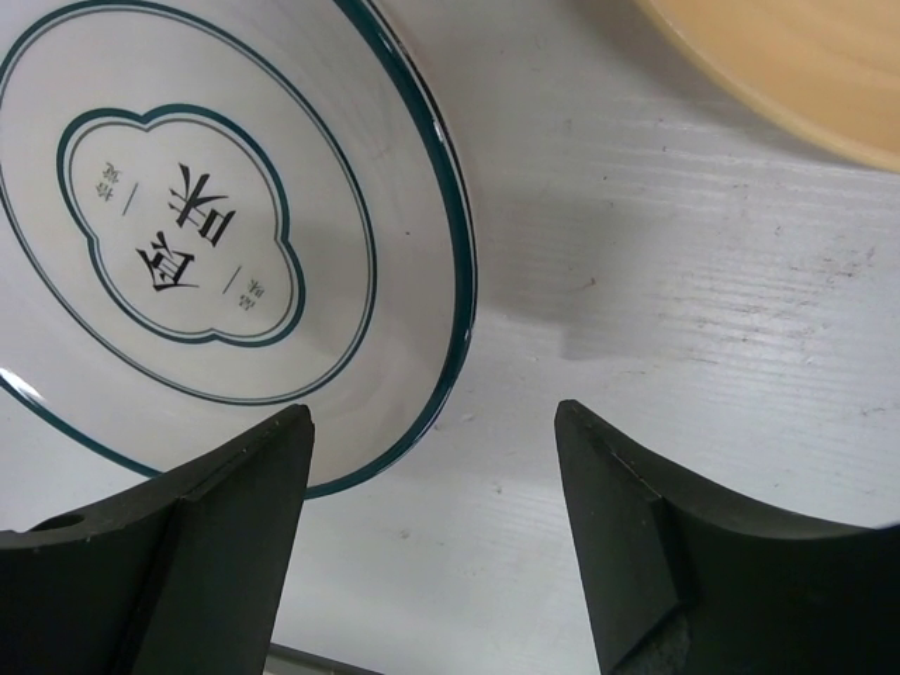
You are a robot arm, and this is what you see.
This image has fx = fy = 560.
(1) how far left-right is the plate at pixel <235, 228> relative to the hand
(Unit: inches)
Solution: Left 2.2 in
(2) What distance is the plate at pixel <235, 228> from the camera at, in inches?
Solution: 6.3 in
